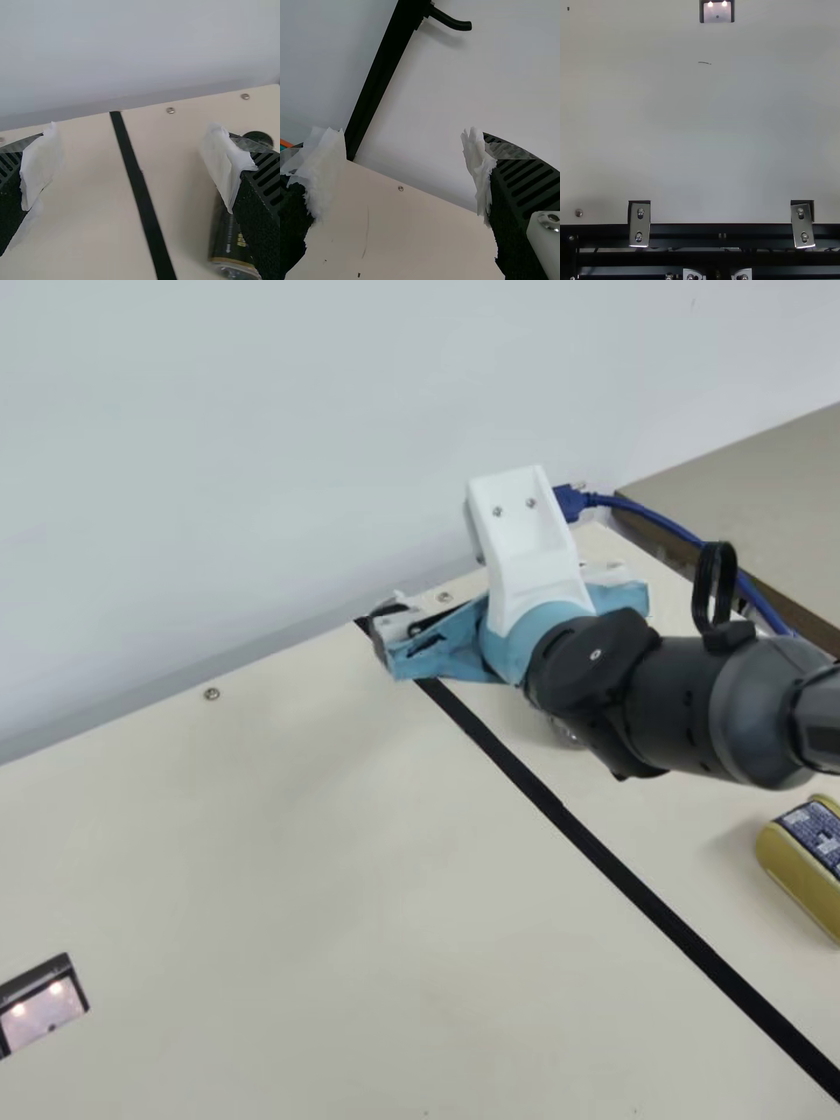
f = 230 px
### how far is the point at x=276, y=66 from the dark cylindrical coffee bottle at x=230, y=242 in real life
15.8 inches.

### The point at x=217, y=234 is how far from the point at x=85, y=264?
5.3 inches.

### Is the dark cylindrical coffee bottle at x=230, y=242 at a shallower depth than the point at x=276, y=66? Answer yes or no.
Yes.

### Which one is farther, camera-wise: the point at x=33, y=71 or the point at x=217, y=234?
The point at x=33, y=71.

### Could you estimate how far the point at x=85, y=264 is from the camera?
9.0 inches.

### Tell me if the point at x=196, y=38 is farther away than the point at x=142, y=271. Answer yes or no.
Yes.

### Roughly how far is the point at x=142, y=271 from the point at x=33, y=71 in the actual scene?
11.6 inches.

